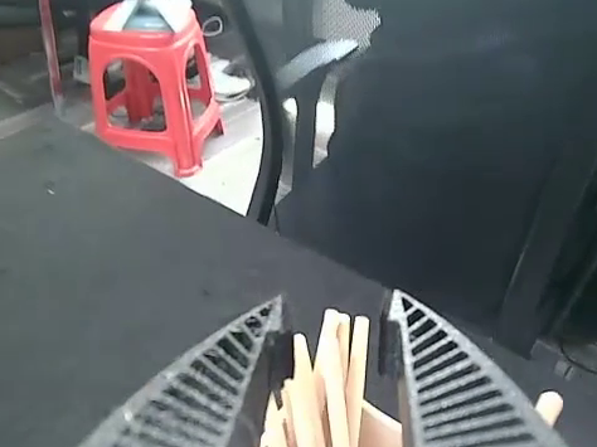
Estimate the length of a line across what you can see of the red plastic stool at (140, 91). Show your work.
True span ~ 26.5 cm
Endpoints: (92, 97), (211, 83)
Span in the image = sqrt((211 - 92)**2 + (97 - 83)**2) = 120 px
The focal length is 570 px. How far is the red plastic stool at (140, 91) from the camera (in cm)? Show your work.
Distance from the camera = focal length * true span / span in the image = 570 * 26.5 / 120 = 125.9 cm
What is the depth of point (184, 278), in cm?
43.4
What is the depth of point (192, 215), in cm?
48.8
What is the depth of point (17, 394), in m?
0.355
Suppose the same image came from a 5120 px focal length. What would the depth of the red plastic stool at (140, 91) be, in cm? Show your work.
Distance from the camera = focal length * true span / span in the image = 5120 * 26.5 / 120 = 1130.7 cm
